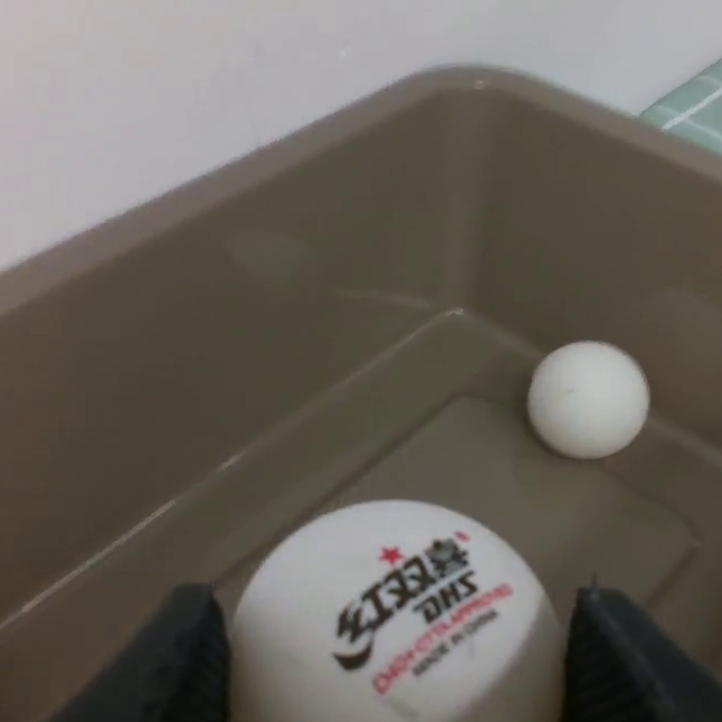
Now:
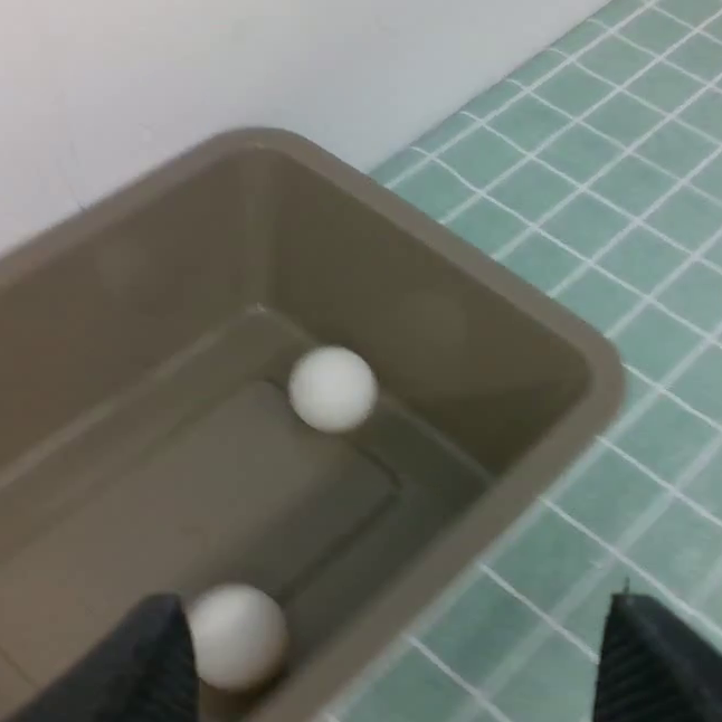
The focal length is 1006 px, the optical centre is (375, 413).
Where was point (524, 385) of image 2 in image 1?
out of view
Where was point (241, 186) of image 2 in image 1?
[451, 143]
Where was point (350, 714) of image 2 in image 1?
out of view
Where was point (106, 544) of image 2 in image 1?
hidden
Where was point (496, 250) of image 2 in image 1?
out of view
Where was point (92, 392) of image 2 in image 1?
[259, 411]
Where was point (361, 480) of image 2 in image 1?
[634, 523]
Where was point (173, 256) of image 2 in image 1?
[369, 228]
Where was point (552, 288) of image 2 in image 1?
out of view
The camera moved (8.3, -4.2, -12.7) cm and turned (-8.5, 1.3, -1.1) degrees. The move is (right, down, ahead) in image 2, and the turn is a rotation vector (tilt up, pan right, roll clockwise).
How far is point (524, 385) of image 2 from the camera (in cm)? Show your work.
Same point in image 1: out of view, so can't triangulate
Depth: about 43.5 cm
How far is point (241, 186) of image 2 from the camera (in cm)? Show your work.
Same point in image 1: (451, 143)
Lens distortion: small
With the camera's turn undone = (451, 143) rotated by (8.5, -1.3, 1.1) degrees = (438, -23)
Disparity in y = -23 - 186 = -209 px
Pixels from centre = -23 - 413 = -436 px
Depth = (focal length * move down - pixels from centre * move ahead) / disparity = (1006 * (-4.2) - (-436) * (-12.7)) / (-209) = (-4225.2 - 5537.2) / (-209) = -9762.4 / (-209) = 46.7 cm
